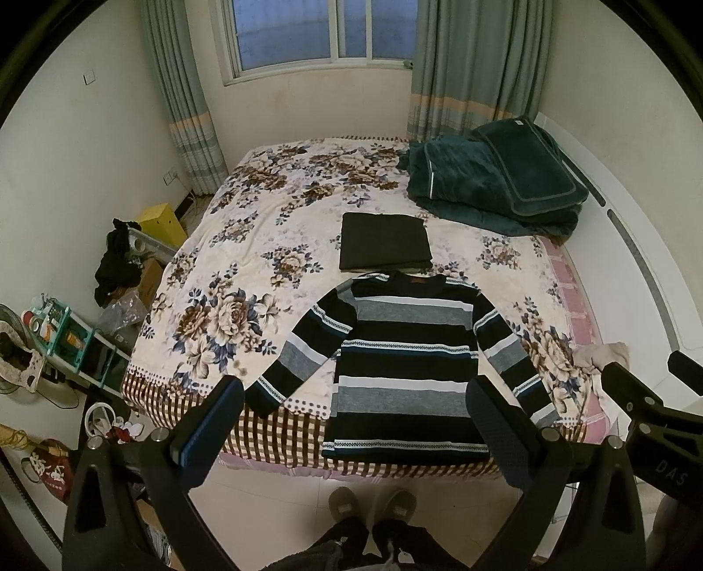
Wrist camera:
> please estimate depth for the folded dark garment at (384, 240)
91.2 centimetres.
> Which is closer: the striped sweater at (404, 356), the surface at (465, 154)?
The striped sweater at (404, 356).
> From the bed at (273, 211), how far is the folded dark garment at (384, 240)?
53.1 centimetres.
